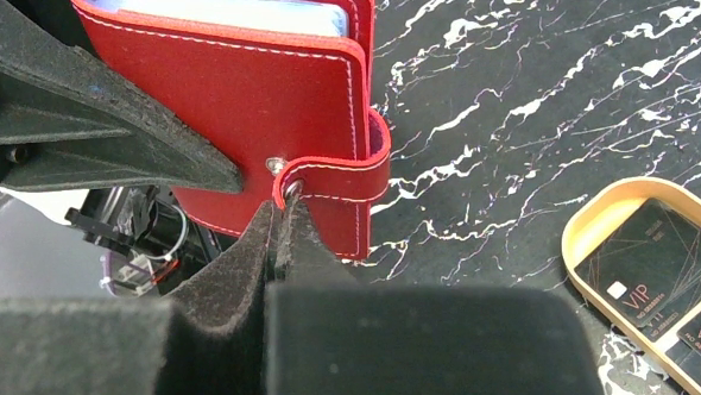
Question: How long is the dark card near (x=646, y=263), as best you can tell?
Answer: Around 3.3 in long.

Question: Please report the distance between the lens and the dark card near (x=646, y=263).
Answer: I'd estimate 14.9 in.

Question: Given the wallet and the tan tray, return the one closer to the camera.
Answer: Looks like the wallet.

